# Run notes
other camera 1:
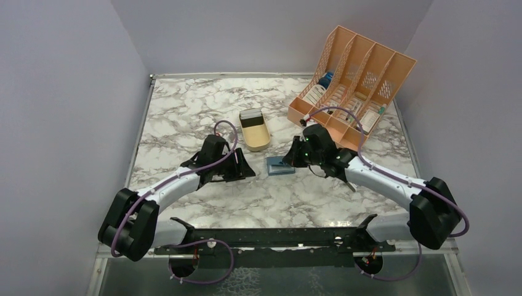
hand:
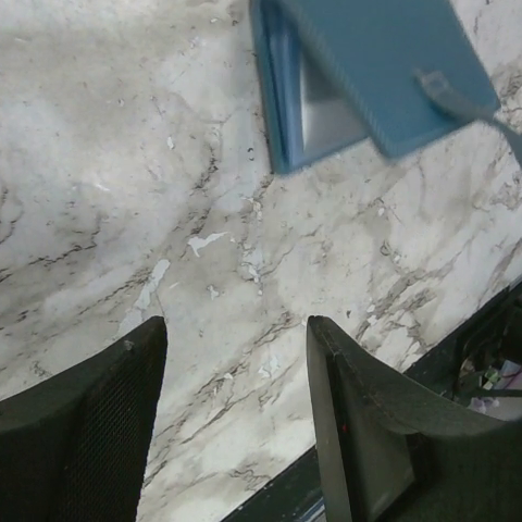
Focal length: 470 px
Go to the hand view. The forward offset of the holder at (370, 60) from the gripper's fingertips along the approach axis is eighty-seven millimetres.
